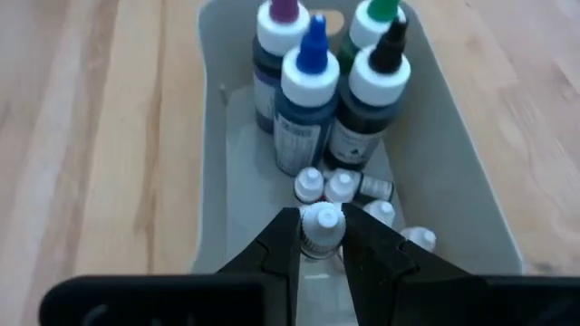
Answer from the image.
Of the pair the small bottle at pixel column 320, row 226 and pixel column 286, row 292, the one farther out is the small bottle at pixel column 320, row 226.
Looking through the camera, pixel column 325, row 134 is about 17.2 centimetres away.
In this image, the depth of pixel column 51, row 63 is roughly 25.3 centimetres.
In the depth comparison of pixel column 507, row 74 and pixel column 170, row 272, the closer one is pixel column 170, row 272.
